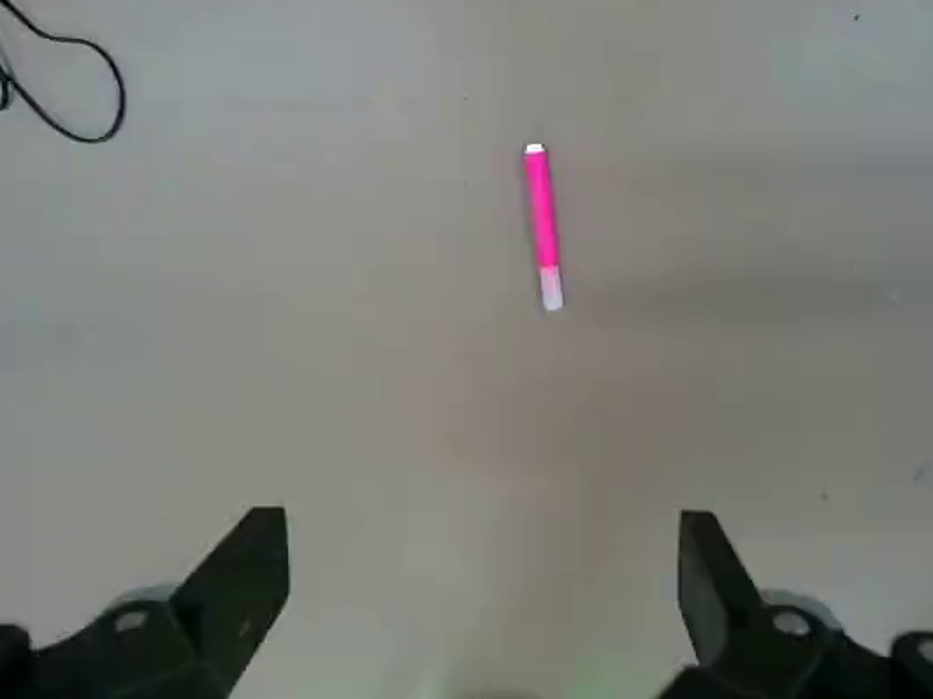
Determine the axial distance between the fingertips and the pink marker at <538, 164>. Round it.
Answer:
about 0.39 metres
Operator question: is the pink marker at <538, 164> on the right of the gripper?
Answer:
yes
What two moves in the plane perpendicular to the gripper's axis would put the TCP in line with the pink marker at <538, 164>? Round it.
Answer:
0.01 metres to the right; 0.11 metres up
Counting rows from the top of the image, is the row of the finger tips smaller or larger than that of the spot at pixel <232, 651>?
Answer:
smaller
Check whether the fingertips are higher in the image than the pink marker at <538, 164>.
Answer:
no
